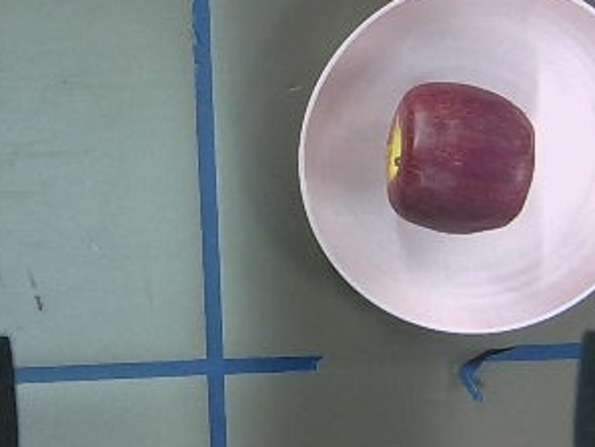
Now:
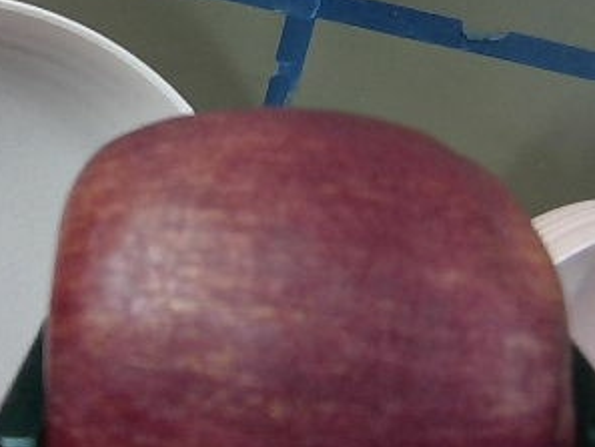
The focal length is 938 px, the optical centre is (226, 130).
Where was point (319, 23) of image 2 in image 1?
out of view
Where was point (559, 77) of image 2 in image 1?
out of view
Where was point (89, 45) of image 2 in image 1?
out of view
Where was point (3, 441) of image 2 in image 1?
on the gripper
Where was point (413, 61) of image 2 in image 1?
out of view
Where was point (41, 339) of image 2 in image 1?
on the gripper
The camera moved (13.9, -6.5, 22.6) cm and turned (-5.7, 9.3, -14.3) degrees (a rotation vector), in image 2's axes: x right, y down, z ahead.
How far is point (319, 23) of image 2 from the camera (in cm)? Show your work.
Match in image 1: out of view, so can't triangulate
Depth: about 30.7 cm
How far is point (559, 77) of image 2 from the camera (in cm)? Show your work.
Match in image 1: out of view, so can't triangulate
Depth: about 32.1 cm
